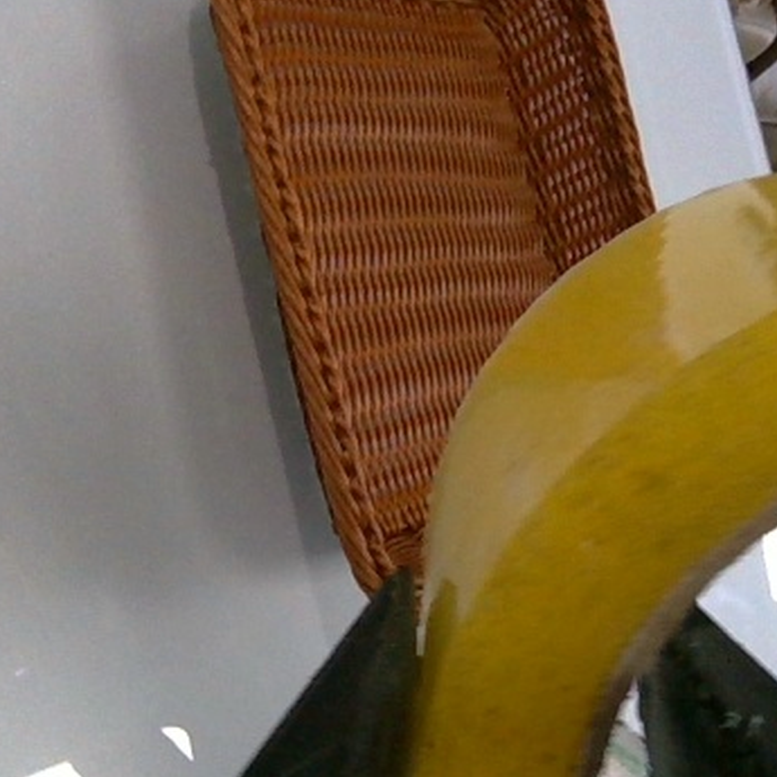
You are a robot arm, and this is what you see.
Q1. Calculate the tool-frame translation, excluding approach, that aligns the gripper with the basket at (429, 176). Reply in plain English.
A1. To center the basket at (429, 176) on the tool axis, the gripper moves 18 millimeters left and 57 millimeters down.

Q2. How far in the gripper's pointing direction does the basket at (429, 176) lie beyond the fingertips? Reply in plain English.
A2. To be level with the basket at (429, 176), the gripper must still advance 389 millimeters.

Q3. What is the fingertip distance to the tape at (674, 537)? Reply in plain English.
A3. Straight-line range from the fingertips to the tape at (674, 537): 33 millimeters.

